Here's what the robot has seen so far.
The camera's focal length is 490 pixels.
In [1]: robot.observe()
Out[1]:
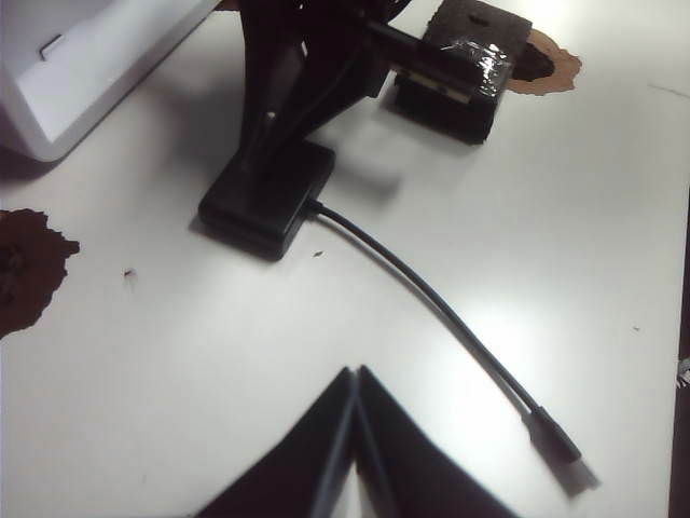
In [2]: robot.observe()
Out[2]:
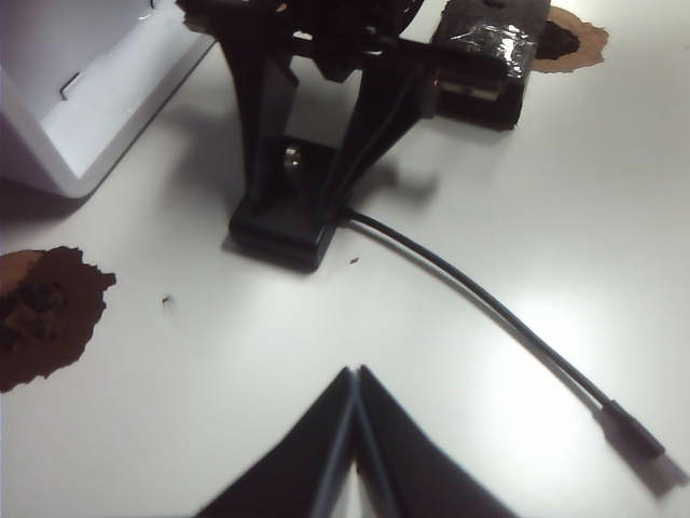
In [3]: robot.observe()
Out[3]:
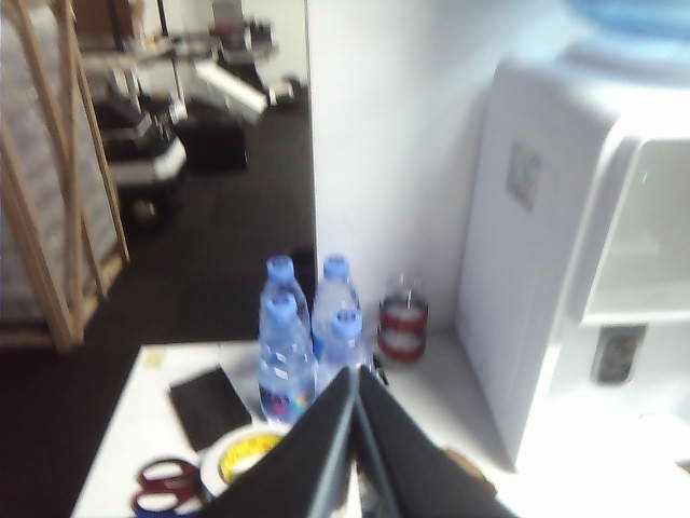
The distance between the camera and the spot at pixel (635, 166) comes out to 34.3cm.
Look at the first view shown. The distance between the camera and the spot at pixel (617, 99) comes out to 35.9cm.
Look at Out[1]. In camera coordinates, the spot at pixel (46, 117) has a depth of 27.4cm.
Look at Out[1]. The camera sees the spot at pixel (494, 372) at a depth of 24.8cm.
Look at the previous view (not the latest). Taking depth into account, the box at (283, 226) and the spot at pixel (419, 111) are 8.7cm apart.
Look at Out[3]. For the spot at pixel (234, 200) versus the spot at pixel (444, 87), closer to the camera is the spot at pixel (444, 87).
